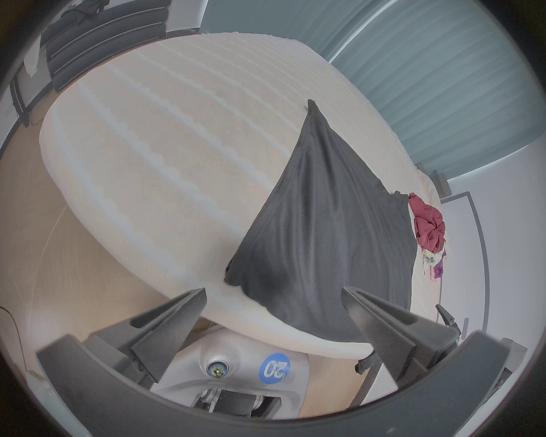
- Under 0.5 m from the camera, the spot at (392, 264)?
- yes
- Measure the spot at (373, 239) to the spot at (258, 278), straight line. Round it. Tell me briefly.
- ~0.27 m
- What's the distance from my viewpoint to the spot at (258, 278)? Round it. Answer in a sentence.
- Its depth is about 0.16 m.
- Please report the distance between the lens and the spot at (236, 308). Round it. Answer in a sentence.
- The spot at (236, 308) sits about 0.14 m away.
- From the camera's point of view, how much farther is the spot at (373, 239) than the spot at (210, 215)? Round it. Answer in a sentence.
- The spot at (373, 239) is farther by 0.13 m.
